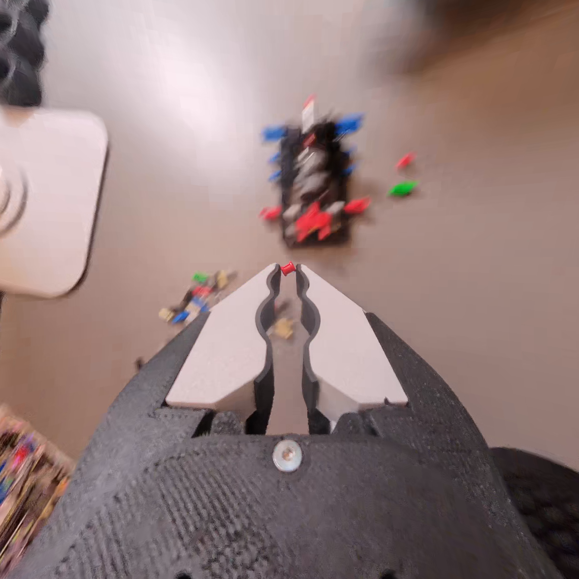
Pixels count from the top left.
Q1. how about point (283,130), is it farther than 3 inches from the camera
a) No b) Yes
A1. b

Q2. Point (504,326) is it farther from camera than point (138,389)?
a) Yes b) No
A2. a

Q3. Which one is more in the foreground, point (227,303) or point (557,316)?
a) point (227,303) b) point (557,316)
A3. a

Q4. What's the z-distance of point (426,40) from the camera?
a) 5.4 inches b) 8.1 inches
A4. b

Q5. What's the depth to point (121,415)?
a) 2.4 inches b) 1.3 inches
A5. a

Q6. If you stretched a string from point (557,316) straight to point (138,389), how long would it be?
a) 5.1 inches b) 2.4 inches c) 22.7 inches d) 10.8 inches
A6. d

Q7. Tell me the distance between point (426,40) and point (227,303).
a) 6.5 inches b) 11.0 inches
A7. b

